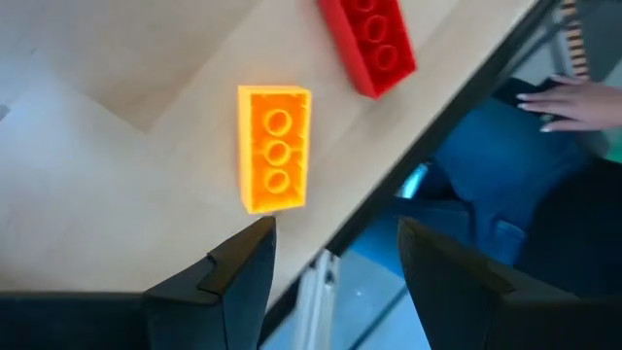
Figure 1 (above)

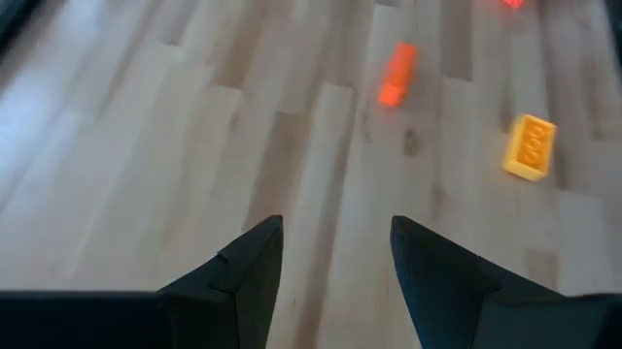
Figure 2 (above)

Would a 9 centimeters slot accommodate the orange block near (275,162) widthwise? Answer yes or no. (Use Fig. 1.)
Yes.
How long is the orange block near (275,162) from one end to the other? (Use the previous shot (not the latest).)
At its longest, the orange block near (275,162) measures roughly 6.7 centimeters.
